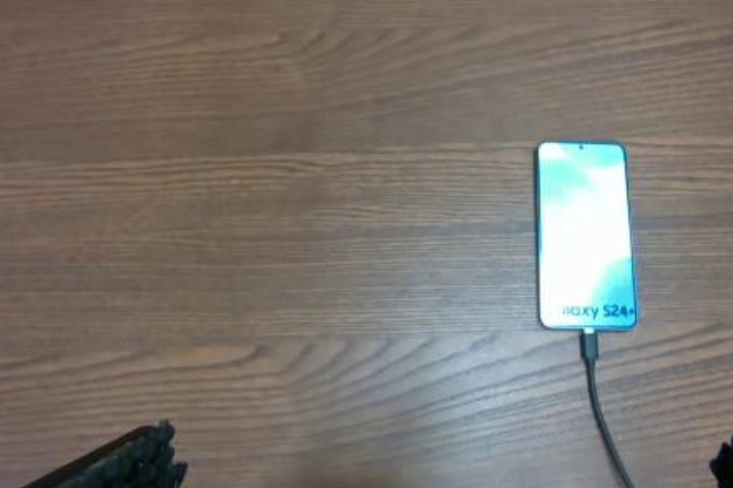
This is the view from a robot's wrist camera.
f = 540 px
From the end effector fingertips to the phone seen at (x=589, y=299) it is 34.5 cm.
